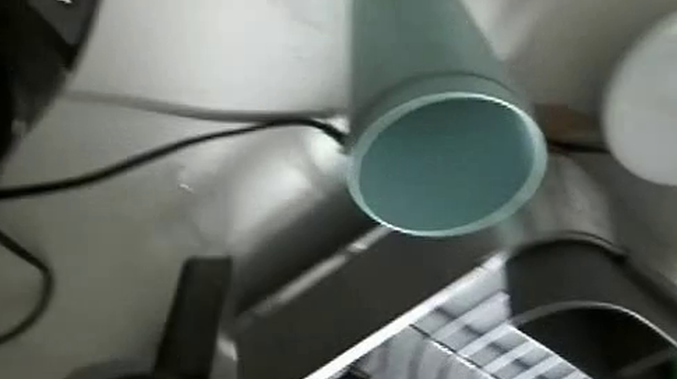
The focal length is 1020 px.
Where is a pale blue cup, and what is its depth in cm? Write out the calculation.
Location: (444, 133)
Edges: (350, 92), (521, 95)
Apparent span = sqrt((521 - 350)**2 + (95 - 92)**2) = 171 px
Actual span ~ 7.7 cm
Depth = focal length * actual span / apparent span = 1020 * 7.7 / 171 = 45.9 cm
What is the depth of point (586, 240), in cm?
54.5
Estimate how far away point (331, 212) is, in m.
0.68
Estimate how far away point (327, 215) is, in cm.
68.5
